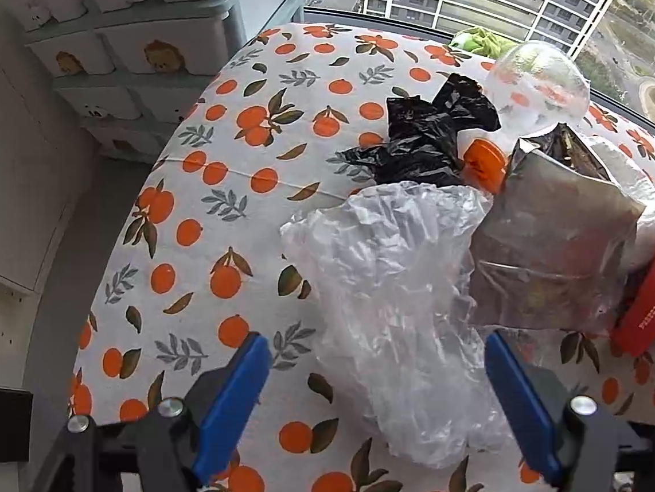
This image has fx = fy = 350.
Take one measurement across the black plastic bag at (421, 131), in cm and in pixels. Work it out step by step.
Actual span ≈ 7.1 cm
Edge pixels: (386, 101), (462, 167)
Span in the image = sqrt((462 - 386)^2 + (167 - 101)^2) = 101 px
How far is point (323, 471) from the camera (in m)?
0.182
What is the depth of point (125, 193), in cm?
88.5
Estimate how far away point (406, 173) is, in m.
0.217
